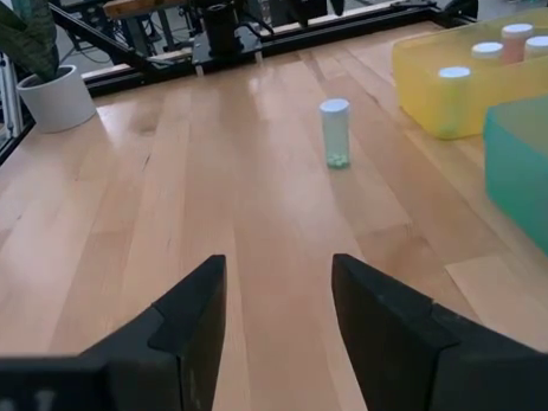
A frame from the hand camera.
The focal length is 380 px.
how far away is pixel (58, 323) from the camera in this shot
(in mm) 278 millimeters
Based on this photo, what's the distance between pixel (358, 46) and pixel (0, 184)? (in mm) 585 millimeters
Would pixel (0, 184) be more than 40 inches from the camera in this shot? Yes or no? No
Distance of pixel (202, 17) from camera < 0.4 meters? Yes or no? No
